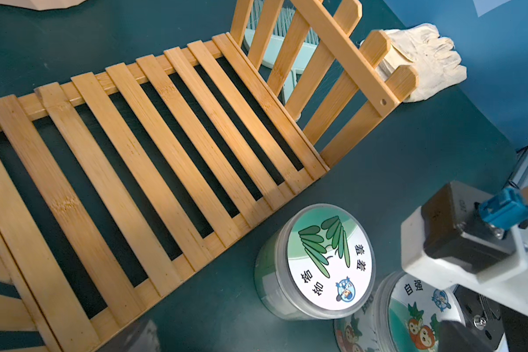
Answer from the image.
[request] Along the gripper's forward direction, how far do the fingertips have left to the container at [315, 266]?
A: 8 inches
B: 4 inches
[reply] B: 4 inches
[request] Is the target, the container at [315, 266], left or right of where the fingers are?
A: right
B: left
[reply] A: right
